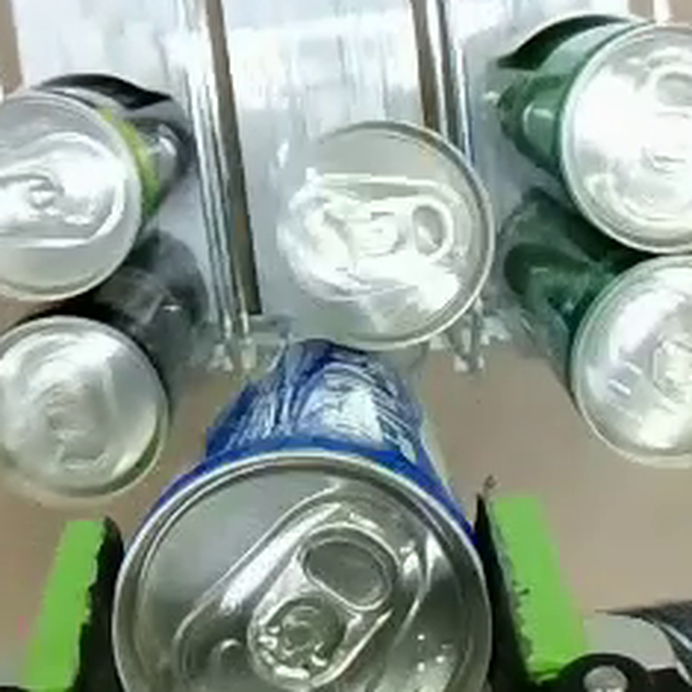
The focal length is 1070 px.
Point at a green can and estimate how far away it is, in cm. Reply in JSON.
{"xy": [658, 343], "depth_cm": 23.6}
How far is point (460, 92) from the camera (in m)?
0.357
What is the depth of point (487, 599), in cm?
13.2
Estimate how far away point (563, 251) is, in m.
0.285
